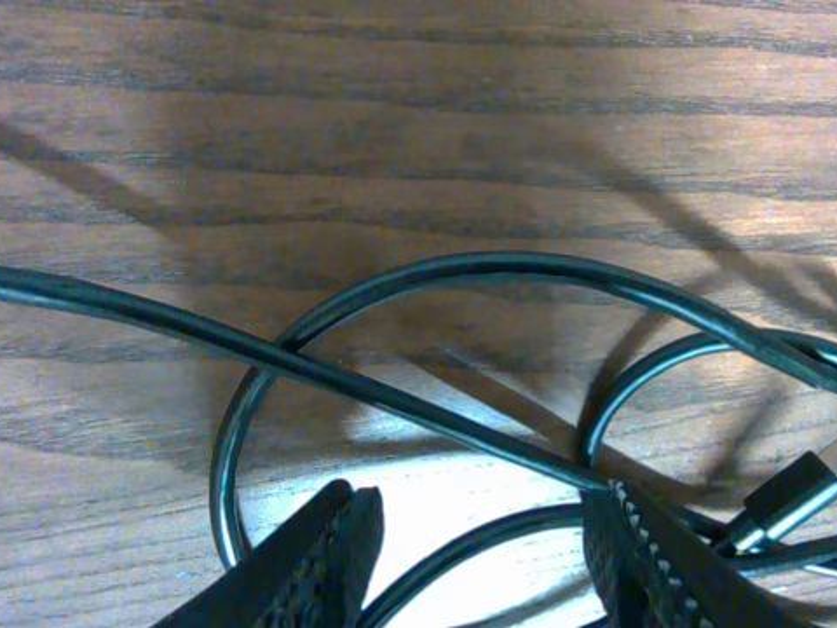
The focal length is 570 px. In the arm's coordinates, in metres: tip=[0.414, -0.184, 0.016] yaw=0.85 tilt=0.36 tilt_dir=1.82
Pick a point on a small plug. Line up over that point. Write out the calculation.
Small plug: at (804, 487)
Going straight down, the gripper lands at: (457, 459)
Error right in the image: about 0.072 m
Error up in the image: about -0.006 m
Image right, in the arm's axes = (cos(yaw), sin(yaw)) = (cos(0.85), sin(0.85)) = (0.660, 0.751)
Image up, in the arm's axes = (-sin(yaw), cos(yaw)) = (-0.751, 0.660)
Move = error right * image right + error up * image up = 0.072 * (0.660, 0.751) + (-0.006) * (-0.751, 0.660) = (0.052, 0.050) m
Target = tip + move = (0.414, -0.184) + (0.052, 0.050) = (0.466, -0.134) m
Length of the move = sqrt(0.052^2 + 0.050^2) = 0.072 m
Already lined up (within 0.02 m)? 0.072 >= 0.02, so no
